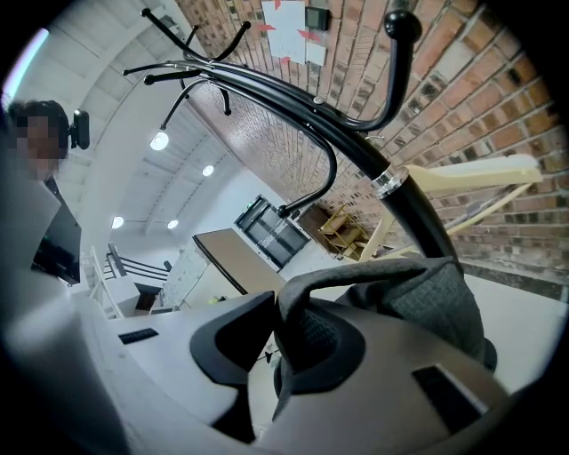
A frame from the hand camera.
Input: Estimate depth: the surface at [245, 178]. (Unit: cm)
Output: 516
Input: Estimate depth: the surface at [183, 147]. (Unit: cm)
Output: 346
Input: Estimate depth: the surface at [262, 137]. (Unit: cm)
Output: 142
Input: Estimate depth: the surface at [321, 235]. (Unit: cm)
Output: 189
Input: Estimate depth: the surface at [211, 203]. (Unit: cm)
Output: 525
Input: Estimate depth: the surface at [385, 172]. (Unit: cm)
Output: 11
